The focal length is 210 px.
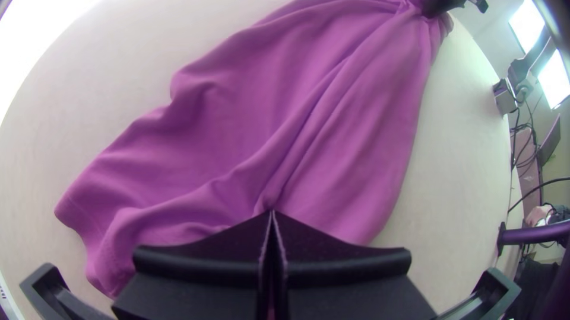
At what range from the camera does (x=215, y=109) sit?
112mm

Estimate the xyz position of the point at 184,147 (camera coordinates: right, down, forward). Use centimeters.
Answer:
(-4.9, -1.0, 10.9)

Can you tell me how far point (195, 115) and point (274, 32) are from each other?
0.08 m

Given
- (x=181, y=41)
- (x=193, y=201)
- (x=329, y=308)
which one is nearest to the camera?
(x=329, y=308)

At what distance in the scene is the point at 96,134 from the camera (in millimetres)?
100

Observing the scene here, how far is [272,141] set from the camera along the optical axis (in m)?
0.11

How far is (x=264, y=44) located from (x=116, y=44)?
0.13 m

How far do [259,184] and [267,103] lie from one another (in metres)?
0.05

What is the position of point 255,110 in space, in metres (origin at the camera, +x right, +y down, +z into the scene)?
(-0.009, -0.032, 0.118)

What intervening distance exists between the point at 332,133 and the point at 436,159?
0.12 meters

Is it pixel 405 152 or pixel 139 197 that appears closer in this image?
pixel 139 197

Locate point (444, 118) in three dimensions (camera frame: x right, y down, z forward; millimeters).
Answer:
(184, -48, 155)

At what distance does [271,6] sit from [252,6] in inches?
0.68

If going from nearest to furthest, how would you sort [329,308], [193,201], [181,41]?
[329,308], [193,201], [181,41]

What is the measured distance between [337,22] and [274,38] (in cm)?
6.6

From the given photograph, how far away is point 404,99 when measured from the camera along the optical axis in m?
0.14

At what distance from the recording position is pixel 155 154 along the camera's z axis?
10.3 cm

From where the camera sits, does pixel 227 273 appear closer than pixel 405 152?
Yes

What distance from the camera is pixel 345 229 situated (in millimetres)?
106

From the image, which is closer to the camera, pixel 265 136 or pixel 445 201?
pixel 265 136

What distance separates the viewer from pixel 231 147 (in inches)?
4.44

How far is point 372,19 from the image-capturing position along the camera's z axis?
14.7 cm

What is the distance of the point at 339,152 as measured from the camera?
11.6cm
